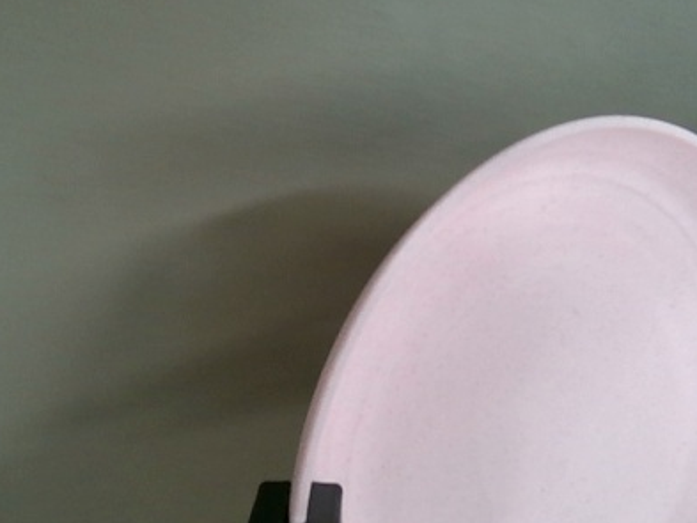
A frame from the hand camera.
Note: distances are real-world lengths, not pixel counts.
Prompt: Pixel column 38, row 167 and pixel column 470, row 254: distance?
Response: Close to 5.1 inches.

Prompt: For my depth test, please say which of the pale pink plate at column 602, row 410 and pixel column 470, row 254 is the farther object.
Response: It would be the pale pink plate at column 602, row 410.

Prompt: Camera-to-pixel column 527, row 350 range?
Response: Maybe 7.2 inches.

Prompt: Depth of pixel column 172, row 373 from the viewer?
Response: It's 8.9 inches away.

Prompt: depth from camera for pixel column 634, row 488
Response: I'd estimate 7.9 inches.

